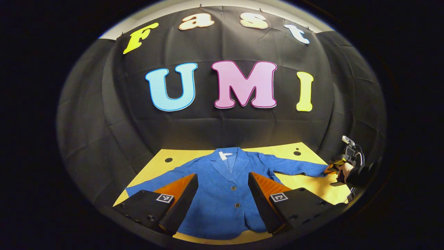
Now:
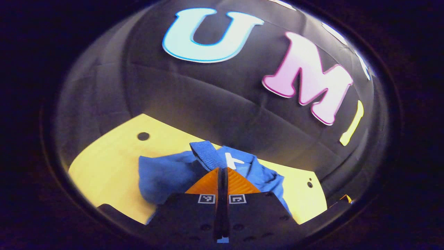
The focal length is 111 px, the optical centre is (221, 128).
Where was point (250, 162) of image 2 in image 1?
[236, 152]
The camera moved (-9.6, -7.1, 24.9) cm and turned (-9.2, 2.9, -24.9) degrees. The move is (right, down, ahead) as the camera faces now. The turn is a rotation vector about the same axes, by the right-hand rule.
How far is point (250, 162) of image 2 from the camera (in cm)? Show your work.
Match in image 1: (236, 152)
Lens distortion: too large to triangulate
Estimated depth ~ 40.2 cm
